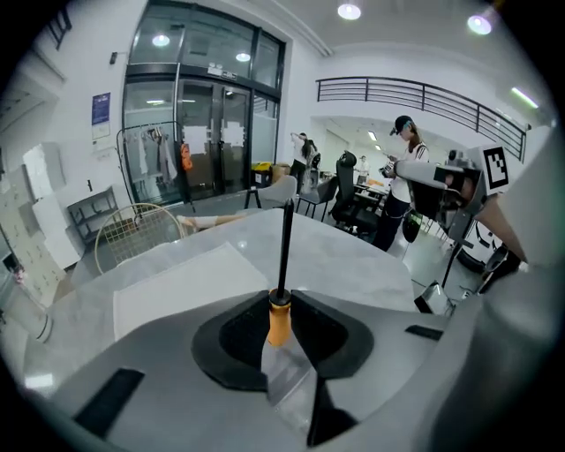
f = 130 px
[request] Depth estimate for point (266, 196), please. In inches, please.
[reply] 53.3 in
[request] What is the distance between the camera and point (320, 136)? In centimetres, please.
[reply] 427.8 cm
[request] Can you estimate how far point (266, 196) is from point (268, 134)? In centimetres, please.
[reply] 289.6 cm
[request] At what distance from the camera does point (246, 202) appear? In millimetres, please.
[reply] 1317 mm
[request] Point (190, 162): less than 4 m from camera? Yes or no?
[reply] yes
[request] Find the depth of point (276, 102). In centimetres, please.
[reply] 288.1 cm
